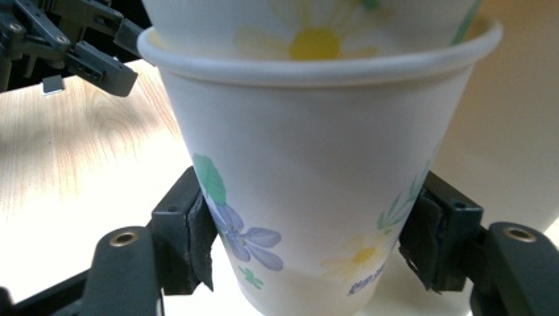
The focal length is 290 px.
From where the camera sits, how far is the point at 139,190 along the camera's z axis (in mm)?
208

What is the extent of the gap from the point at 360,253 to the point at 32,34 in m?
0.23

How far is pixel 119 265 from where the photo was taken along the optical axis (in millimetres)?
57

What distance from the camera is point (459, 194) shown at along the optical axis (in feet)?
0.24

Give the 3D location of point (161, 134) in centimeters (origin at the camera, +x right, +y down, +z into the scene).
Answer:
(-10.7, -2.2, 26.0)

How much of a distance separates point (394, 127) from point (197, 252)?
56 millimetres

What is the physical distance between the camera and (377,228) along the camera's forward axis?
6.3 cm

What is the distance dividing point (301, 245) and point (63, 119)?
0.32m

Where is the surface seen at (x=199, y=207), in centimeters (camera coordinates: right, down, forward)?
(-2.0, 1.3, 7.4)

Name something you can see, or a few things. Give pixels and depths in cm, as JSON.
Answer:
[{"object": "bottom paper cup", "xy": [310, 198], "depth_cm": 5.3}]

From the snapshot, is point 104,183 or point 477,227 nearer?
point 477,227

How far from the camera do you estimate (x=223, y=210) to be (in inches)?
2.52

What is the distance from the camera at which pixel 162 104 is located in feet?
1.00

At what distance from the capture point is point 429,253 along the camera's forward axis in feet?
0.24

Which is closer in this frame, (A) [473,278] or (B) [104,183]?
(A) [473,278]

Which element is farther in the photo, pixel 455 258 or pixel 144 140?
pixel 144 140

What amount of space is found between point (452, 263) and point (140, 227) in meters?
0.08

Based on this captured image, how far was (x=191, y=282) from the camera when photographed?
0.07 m
